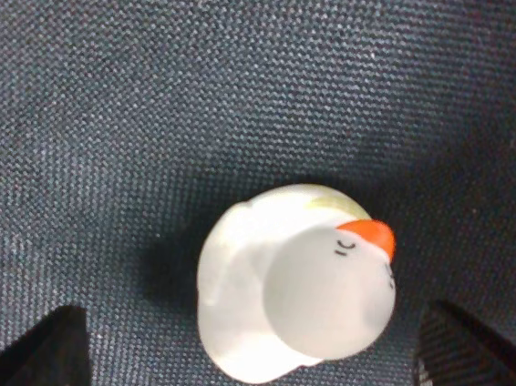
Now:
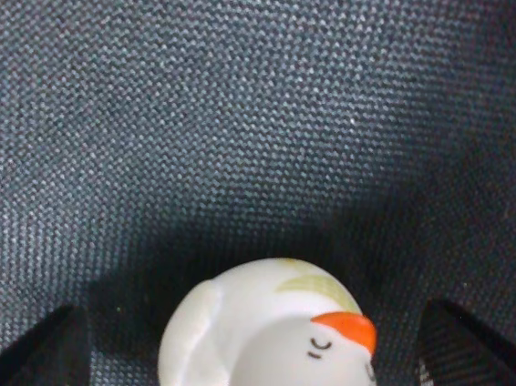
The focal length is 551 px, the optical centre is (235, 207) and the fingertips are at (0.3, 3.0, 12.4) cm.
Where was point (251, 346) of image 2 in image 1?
[283, 252]
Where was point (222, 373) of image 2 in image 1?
[256, 282]
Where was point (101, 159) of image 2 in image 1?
[144, 94]
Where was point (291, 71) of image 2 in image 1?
[317, 9]
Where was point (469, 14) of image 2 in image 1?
out of view
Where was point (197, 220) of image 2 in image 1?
[229, 151]
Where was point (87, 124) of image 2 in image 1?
[132, 61]
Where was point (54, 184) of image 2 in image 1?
[102, 117]
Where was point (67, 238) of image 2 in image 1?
[113, 167]
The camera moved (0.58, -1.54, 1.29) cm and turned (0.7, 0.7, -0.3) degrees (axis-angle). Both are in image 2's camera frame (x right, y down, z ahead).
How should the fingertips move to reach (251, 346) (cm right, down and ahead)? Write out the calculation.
Match in image 1: (283, 252)
Lens distortion: small
Corrected for the turn = (283, 252) rotated by (-0.7, -0.7, 0.3) degrees = (276, 259)
Disparity in y = 259 - 346 = -87 px
Pixels from centre = 259 - 207 = 52 px
Depth = (focal length × move down - pixels from centre × move ahead) / disparity = (551 × (-1.54) - 52 × 1.29) / (-87) = (-848.54 - 67.08) / (-87) = -915.62 / (-87) = 10.5 cm
Right of the camera = (x - centre x) × depth / focal length = (251 - 235) × 10.5 / 551 = 0.3 cm
Down from the camera = (y - centre y) × depth / focal length = (346 - 207) × 10.5 / 551 = 2.6 cm
From the fingertips = (right, down, depth) - fingertips = (0.3, 2.6, 10.5) - (0.3, 3.0, 12.4) = (0.0, -0.4, -1.9) cm
Would the fingertips close on that exact spot? maybe
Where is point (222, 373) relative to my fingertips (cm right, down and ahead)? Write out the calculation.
Match in image 1: (256, 282)
Lens distortion: small
Corrected for the turn = (256, 282) rotated by (-0.7, -0.7, 0.3) degrees = (249, 289)
Disparity in y = 289 - 373 = -84 px
Pixels from centre = 289 - 207 = 82 px
Depth = (focal length × move down - pixels from centre × move ahead) / disparity = (551 × (-1.54) - 82 × 1.29) / (-84) = (-848.54 - 105.78) / (-84) = -954.32 / (-84) = 11.4 cm
Right of the camera = (x - centre x) × depth / focal length = (222 - 235) × 11.4 / 551 = -0.3 cm
Down from the camera = (y - centre y) × depth / focal length = (373 - 207) × 11.4 / 551 = 3.4 cm
From the fingertips = (right, down, depth) - fingertips = (-0.3, 3.4, 11.4) - (0.3, 3.0, 12.4) = (-0.6, 0.4, -1.0) cm
Would the fingertips close on that exact spot? yes
